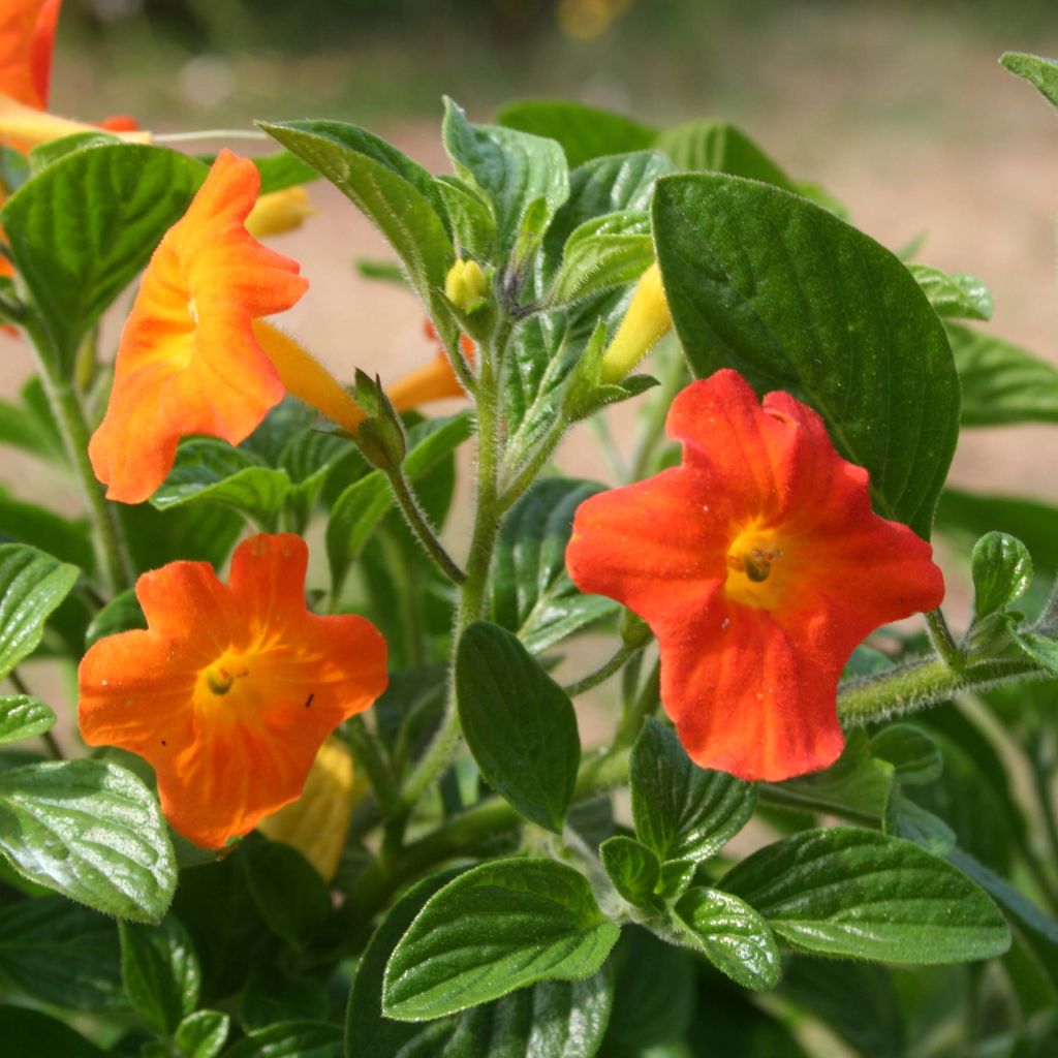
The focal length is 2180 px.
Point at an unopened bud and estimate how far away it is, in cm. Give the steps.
Location: (638, 327)
Edge pixels: (611, 384), (660, 270)
Span in the image = √((660 - 611)² + (384 - 270)²) = 124 px
Actual span ≈ 1.1 cm
Distance = focal length × actual span / span in the image = 2180 × 1.1 / 124 = 19.3 cm
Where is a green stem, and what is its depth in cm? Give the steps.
Location: (424, 527)
Edge pixels: (390, 472), (457, 583)
Span in the image = √((457 - 390)² + (583 - 472)²) = 130 px
Actual span ≈ 1.2 cm
Distance = focal length × actual span / span in the image = 2180 × 1.2 / 130 = 20.1 cm
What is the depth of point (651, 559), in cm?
18.1
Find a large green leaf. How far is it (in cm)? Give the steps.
Location: (812, 327)
Edge pixels: (663, 178), (950, 460)
Span in the image = √((950 - 663)² + (460 - 178)²) = 402 px
Actual span ≈ 3.5 cm
Distance = focal length × actual span / span in the image = 2180 × 3.5 / 402 = 19.0 cm
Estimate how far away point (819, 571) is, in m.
0.189
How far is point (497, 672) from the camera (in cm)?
19.6
